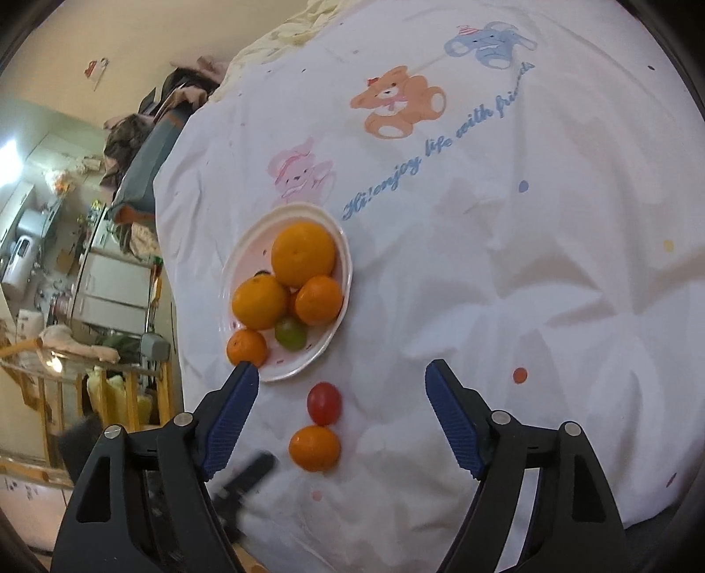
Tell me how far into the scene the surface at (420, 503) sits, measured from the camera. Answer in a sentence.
Its depth is about 144 millimetres.
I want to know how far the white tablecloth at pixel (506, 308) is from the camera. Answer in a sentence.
That's 161 millimetres.
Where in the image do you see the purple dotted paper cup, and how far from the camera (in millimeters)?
I don't see a purple dotted paper cup.
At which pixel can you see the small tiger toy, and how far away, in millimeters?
I can't spot any small tiger toy.
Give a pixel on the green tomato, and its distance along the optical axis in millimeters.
(290, 333), 257 millimetres
